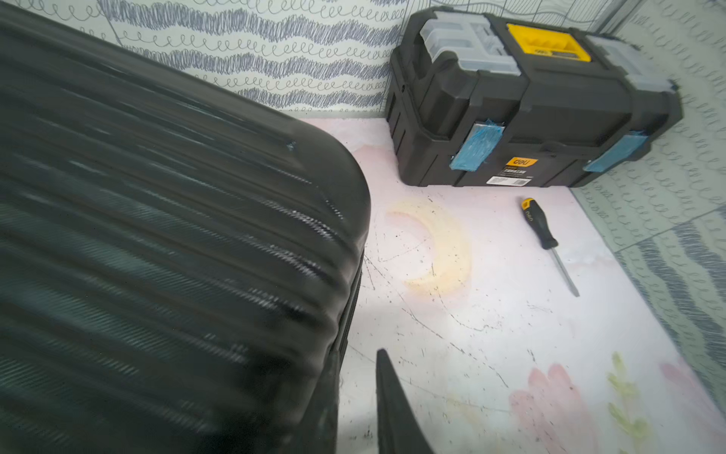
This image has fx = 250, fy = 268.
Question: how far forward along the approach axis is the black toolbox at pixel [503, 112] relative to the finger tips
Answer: 279 mm

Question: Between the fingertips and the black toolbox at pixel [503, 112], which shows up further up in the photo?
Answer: The black toolbox at pixel [503, 112]

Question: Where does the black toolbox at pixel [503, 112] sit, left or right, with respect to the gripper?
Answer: Right

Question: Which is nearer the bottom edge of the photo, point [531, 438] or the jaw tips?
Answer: Point [531, 438]

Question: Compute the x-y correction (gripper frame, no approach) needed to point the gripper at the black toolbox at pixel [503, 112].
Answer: Right: 181 mm; up: 58 mm

